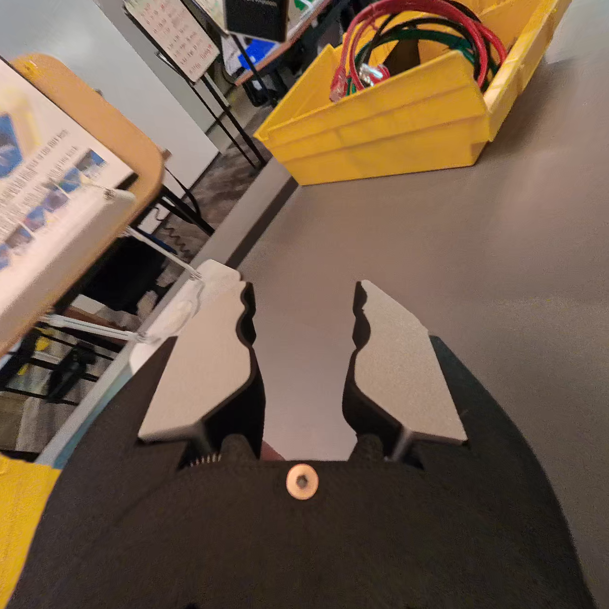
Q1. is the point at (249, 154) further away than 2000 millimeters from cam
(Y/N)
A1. Y

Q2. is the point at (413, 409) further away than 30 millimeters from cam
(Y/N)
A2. Y

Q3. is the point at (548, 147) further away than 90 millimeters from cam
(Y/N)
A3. Y

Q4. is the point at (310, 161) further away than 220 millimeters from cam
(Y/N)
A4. Y

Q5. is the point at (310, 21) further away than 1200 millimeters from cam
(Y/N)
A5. Y

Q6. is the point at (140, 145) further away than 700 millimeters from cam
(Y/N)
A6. N

